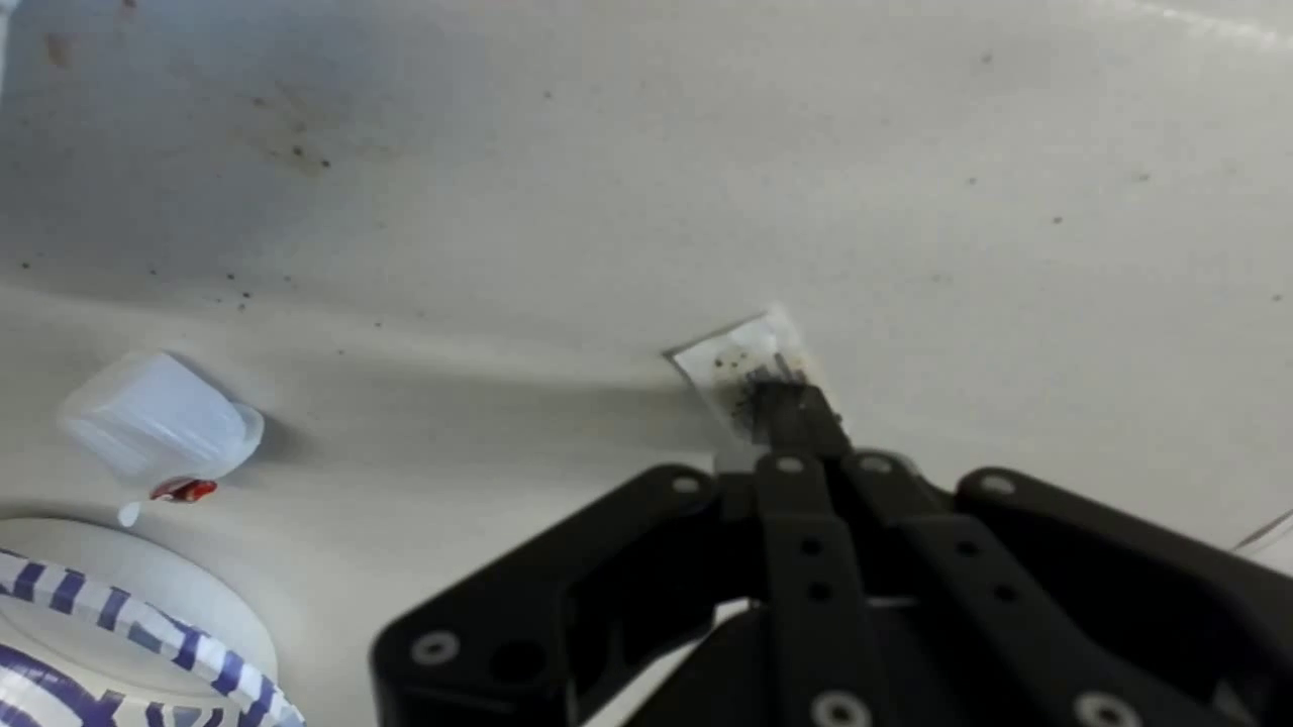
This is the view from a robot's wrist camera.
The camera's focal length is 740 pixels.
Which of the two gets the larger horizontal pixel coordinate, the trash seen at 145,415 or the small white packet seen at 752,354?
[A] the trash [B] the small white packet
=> B
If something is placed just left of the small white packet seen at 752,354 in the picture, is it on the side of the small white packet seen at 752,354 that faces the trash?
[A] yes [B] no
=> A
